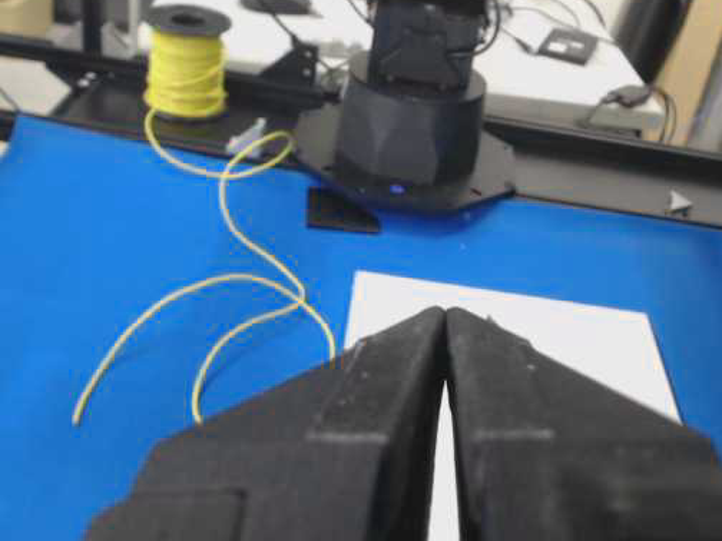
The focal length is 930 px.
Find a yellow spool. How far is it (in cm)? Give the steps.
Pixel: (188, 59)
Endpoints: (183, 119), (189, 5)
Apparent size = sqrt((189 - 183)^2 + (119 - 5)^2) = 114 px
Real size ≈ 10.8 cm
Depth = focal length * real size / apparent size = 930 * 10.8 / 114 = 88.1 cm
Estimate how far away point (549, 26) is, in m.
1.435
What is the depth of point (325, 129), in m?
0.831
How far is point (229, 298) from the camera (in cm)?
65.4
